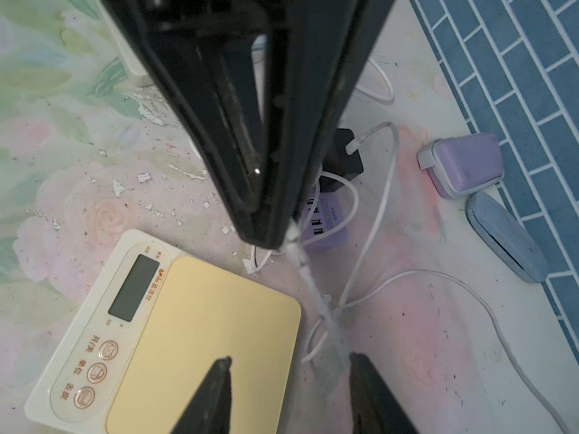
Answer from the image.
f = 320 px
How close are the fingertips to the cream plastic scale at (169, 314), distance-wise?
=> About 18.9 centimeters
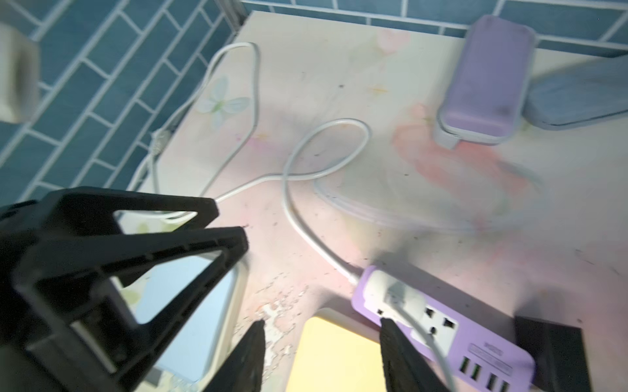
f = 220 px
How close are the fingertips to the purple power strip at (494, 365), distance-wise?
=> About 20.5 centimeters
